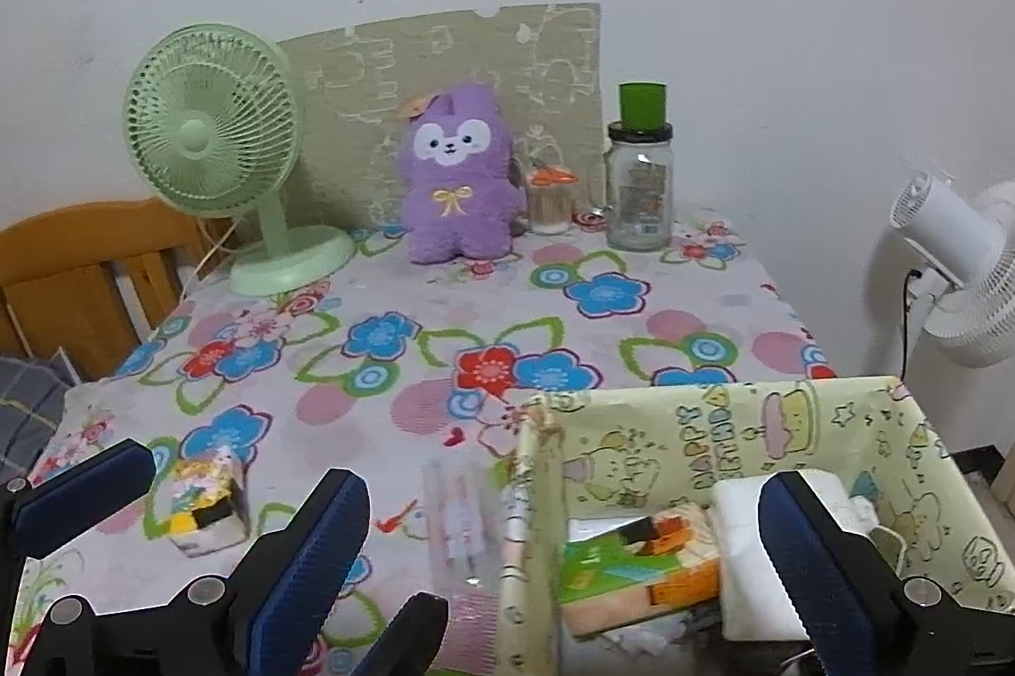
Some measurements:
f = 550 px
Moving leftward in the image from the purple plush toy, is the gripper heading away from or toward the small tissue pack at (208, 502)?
toward
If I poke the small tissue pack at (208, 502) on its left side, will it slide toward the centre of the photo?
yes
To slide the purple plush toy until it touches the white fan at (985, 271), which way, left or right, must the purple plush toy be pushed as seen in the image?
right
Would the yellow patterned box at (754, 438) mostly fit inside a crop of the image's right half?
yes
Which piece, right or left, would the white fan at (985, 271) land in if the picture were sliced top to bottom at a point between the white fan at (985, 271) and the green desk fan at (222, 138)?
right
